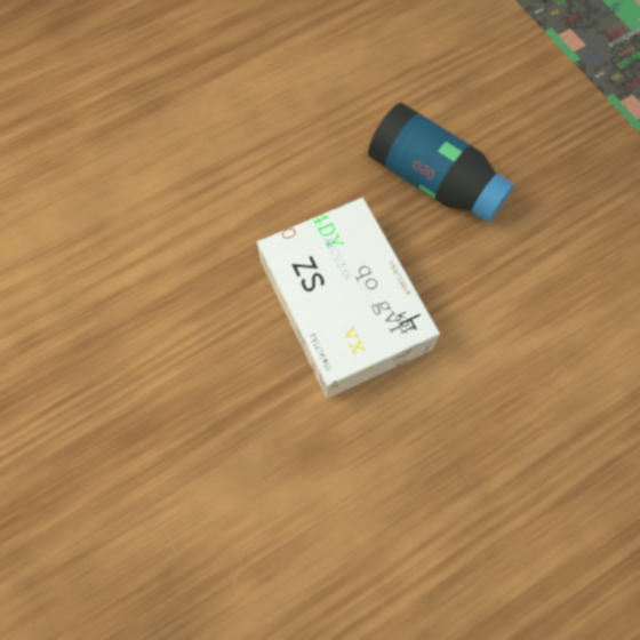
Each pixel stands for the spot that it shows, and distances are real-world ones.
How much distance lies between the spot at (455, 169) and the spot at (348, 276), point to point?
3.9 inches

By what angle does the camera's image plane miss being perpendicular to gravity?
20°

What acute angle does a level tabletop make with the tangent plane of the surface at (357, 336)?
0°

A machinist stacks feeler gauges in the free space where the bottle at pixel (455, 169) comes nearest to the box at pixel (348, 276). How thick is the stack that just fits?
1.4 inches

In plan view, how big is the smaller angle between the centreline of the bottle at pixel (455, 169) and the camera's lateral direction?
38°

